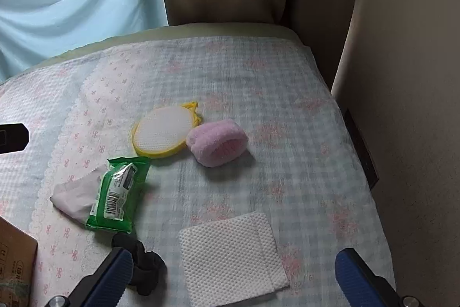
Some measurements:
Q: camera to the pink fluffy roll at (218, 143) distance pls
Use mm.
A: Around 300 millimeters
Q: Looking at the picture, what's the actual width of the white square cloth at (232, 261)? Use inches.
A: Around 4.4 inches
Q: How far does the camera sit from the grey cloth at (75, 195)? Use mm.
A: Around 313 millimeters
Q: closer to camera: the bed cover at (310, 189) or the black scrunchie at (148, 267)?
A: The black scrunchie
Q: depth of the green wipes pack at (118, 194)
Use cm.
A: Around 27.5 centimeters
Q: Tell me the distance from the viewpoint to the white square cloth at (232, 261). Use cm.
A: Around 26.5 centimeters
